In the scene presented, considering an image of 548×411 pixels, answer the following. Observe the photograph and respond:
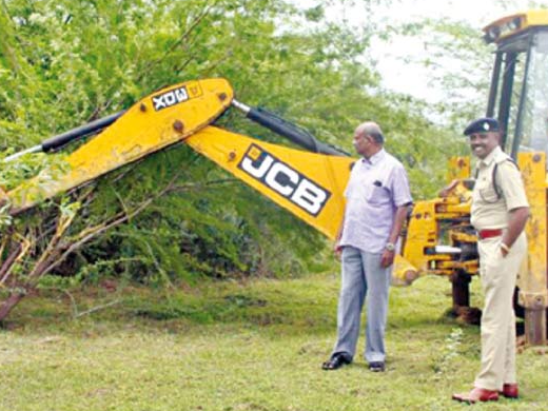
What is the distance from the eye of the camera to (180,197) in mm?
9335

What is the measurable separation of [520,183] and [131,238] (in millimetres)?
4428

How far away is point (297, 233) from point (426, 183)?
55.0 inches

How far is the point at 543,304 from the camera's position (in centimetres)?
719

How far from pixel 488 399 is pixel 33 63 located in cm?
538

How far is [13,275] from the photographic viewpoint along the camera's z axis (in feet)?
29.0

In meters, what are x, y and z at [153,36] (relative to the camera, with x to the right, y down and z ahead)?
(-1.03, -1.44, 8.18)

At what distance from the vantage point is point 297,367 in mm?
6850

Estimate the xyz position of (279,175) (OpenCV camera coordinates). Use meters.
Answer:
(0.05, -0.26, 8.21)

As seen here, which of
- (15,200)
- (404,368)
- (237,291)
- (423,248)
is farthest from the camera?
(237,291)

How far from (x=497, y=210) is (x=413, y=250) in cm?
220

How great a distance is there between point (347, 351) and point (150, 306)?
11.5 ft

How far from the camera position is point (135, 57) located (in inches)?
330

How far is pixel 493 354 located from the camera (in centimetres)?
580

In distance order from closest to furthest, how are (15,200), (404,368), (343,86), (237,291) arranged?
(15,200) < (404,368) < (343,86) < (237,291)

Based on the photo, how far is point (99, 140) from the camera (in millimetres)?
8131

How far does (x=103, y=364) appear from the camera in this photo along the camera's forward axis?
676cm

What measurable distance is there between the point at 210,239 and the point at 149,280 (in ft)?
5.76

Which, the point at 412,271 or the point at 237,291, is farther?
the point at 237,291

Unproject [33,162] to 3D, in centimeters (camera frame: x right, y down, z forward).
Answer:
(-129, -23, 516)

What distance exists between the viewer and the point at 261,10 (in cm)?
890

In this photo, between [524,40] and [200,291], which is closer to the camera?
[524,40]

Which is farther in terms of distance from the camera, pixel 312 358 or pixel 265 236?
pixel 265 236
